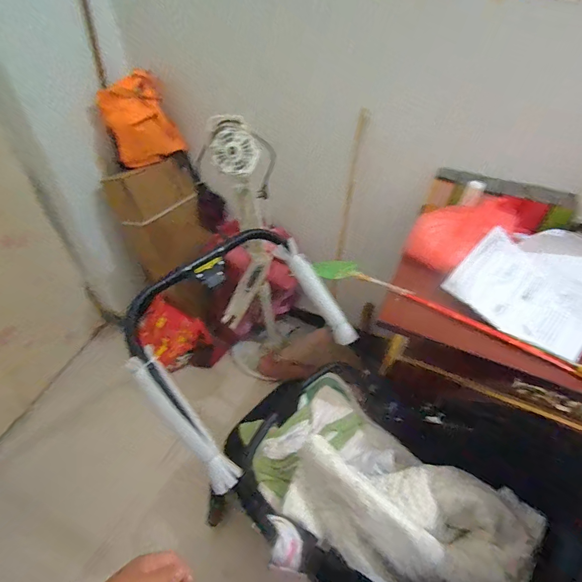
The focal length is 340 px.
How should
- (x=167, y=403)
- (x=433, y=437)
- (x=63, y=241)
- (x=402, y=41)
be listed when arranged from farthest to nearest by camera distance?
1. (x=63, y=241)
2. (x=402, y=41)
3. (x=433, y=437)
4. (x=167, y=403)

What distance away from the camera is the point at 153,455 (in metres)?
1.551

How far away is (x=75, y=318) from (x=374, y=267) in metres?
1.231

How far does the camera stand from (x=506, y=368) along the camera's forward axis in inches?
29.05

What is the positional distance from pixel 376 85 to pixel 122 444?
1697 mm

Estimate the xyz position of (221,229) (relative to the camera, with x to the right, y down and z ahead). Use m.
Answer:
(-0.264, -0.234, 1.305)

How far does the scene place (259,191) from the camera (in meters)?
1.004

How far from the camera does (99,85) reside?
3.987 feet

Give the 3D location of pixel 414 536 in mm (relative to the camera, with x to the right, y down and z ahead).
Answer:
(214, 424, 594)

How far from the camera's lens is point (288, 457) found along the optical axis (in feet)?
2.653

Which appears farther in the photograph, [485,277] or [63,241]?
[63,241]

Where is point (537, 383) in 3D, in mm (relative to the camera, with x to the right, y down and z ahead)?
(514, 193, 717)

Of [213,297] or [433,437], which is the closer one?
[433,437]

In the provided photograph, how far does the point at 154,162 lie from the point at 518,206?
116.2cm

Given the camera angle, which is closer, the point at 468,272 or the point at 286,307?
the point at 468,272

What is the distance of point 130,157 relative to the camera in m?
1.234

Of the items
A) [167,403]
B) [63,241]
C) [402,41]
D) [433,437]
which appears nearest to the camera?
[167,403]

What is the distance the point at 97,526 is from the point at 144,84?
1.756m

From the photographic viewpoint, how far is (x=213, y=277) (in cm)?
71.3

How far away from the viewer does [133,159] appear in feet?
4.108

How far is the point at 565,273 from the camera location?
2.540 feet

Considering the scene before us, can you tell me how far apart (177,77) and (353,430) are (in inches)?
61.72

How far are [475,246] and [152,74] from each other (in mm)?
1192
